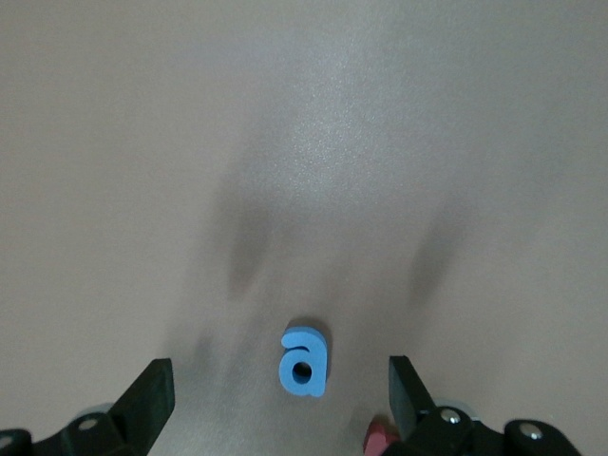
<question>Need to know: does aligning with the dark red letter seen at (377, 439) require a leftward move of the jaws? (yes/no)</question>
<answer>no</answer>
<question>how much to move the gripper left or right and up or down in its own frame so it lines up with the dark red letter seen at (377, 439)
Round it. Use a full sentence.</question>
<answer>The gripper should go 5 cm to the right and 5 cm down.</answer>
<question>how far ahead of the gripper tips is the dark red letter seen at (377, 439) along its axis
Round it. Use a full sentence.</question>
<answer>Moving straight along its axis, the tool tip reaches the level of the dark red letter seen at (377, 439) after 1 cm.</answer>
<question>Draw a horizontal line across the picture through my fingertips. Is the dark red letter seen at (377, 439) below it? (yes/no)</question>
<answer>Yes.</answer>
